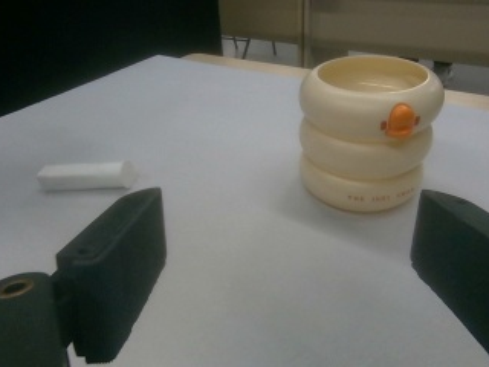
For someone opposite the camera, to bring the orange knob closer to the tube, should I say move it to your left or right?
right
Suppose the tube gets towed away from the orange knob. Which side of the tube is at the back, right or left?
right
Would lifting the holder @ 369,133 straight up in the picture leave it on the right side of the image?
yes
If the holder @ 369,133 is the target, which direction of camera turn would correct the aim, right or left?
right
